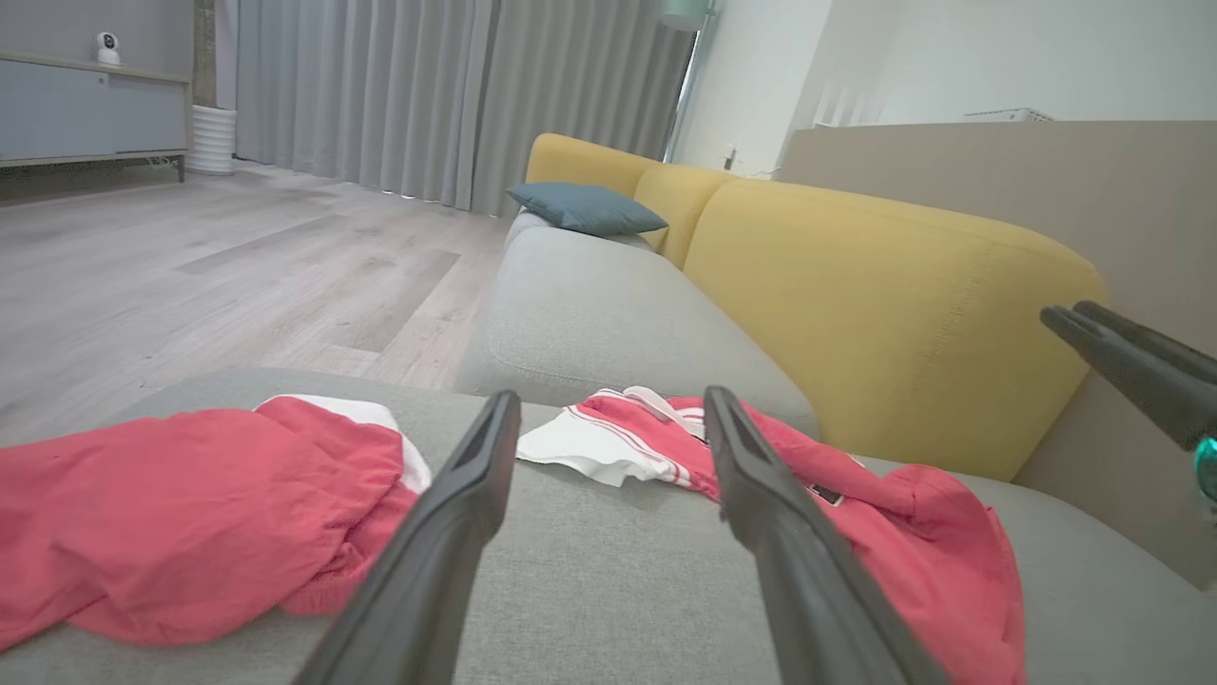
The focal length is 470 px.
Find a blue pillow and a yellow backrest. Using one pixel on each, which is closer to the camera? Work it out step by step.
Blue pillow: pixel (585, 208), depth ≈ 165.6 cm
Yellow backrest: pixel (903, 303), depth ≈ 67.3 cm
Depths: 67.3 < 165.6
Closer to the camera: yellow backrest
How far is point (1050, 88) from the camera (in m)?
1.06
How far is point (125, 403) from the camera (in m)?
0.82
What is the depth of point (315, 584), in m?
0.21
